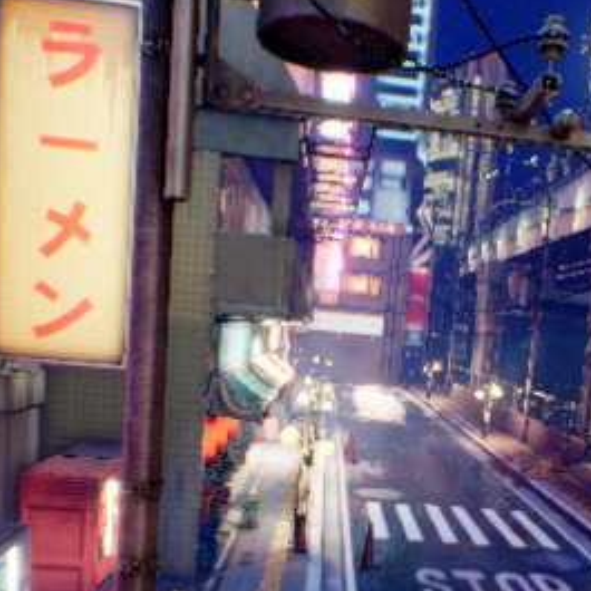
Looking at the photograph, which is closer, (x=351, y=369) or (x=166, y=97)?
(x=166, y=97)

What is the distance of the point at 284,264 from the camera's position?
11290 millimetres

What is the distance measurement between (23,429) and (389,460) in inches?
644

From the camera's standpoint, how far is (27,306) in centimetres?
742

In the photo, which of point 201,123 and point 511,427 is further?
point 511,427

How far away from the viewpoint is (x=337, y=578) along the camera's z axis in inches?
464

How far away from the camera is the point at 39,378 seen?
335 inches

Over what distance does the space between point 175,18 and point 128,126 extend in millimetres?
3616

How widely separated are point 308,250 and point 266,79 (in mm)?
16500

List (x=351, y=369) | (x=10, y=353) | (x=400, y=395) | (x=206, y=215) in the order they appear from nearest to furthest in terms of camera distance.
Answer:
(x=10, y=353)
(x=206, y=215)
(x=400, y=395)
(x=351, y=369)

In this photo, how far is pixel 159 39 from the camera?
4.04 meters

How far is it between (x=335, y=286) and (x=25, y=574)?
28103mm

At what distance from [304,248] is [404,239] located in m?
30.2

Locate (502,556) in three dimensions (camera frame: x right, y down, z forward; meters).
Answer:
(4.21, 5.29, 13.43)

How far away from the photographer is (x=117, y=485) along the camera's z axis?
9.74 meters

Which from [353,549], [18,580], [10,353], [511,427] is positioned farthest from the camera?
[511,427]

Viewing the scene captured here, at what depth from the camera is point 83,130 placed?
7.46m

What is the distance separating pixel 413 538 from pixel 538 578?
3.03 m

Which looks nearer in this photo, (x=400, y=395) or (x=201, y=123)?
(x=201, y=123)

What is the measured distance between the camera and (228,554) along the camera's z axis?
1233 centimetres

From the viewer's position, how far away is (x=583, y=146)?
397 centimetres

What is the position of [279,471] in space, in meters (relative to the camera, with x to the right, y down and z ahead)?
(-0.39, 4.96, 19.66)

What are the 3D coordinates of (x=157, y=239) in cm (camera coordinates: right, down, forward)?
(-69, -26, 401)
